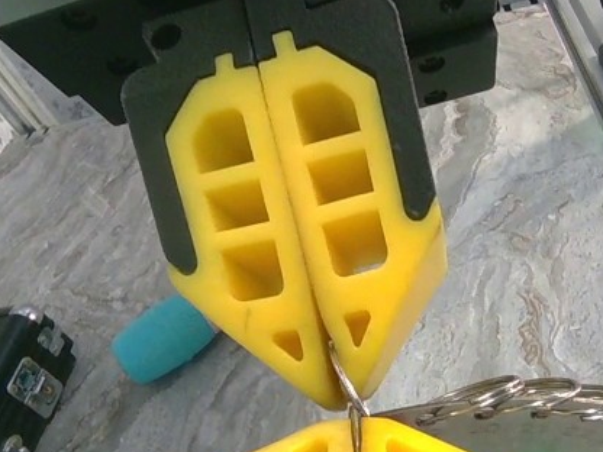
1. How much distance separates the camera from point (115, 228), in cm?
56 centimetres
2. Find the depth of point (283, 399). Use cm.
36 centimetres
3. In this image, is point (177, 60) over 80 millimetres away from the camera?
yep
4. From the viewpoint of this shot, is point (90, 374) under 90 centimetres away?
yep
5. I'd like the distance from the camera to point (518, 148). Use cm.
44 centimetres
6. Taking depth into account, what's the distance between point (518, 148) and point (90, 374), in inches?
15 inches
